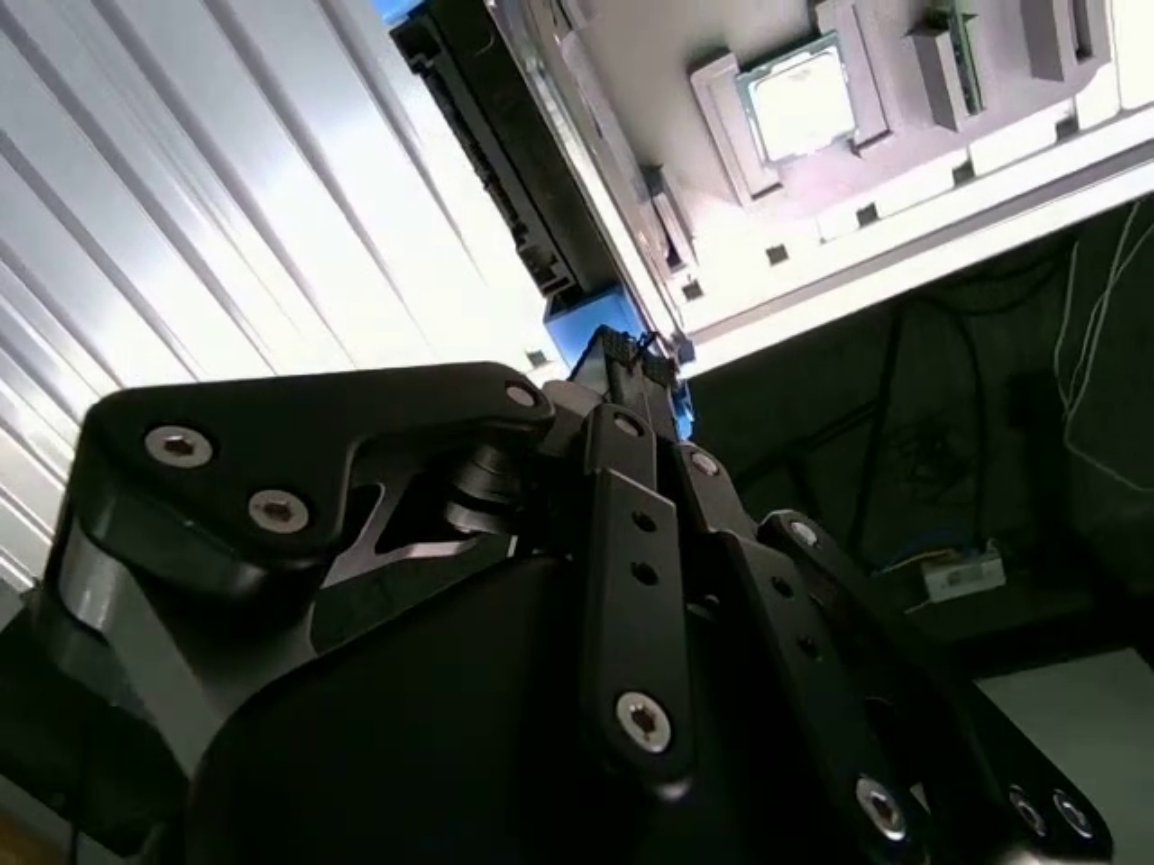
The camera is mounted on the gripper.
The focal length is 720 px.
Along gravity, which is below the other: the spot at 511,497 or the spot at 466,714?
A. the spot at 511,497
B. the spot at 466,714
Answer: A.
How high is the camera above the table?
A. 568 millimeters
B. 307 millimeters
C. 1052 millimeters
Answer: B.
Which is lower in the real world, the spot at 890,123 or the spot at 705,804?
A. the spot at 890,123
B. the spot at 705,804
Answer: A.
